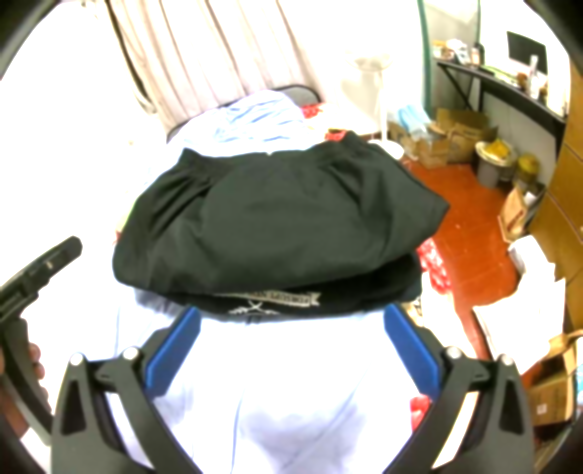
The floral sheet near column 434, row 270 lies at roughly 16.5in from the camera.
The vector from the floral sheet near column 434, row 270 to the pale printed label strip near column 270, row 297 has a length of 14.2in.
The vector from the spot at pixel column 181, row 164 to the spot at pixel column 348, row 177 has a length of 13.7in.
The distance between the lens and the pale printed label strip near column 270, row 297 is 13.2in.
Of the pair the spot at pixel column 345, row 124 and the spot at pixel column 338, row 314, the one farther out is the spot at pixel column 345, row 124.
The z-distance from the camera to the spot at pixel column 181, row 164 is 16.5in.
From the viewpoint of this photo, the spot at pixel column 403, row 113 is 53.9in away.
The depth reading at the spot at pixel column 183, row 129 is 42.3in.
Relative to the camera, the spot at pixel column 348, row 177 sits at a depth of 14.2in.
